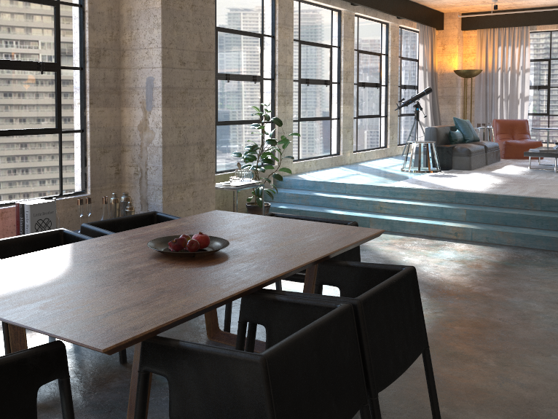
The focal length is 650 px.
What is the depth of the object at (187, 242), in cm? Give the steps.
Opposite edges: (168, 246), (210, 239)
Real size ≈ 22.3 cm
Apparent size = √((210 - 168)² + (246 - 239)²) = 43 px
Depth = focal length × real size / apparent size = 650 × 22.3 / 43 = 337.1 cm
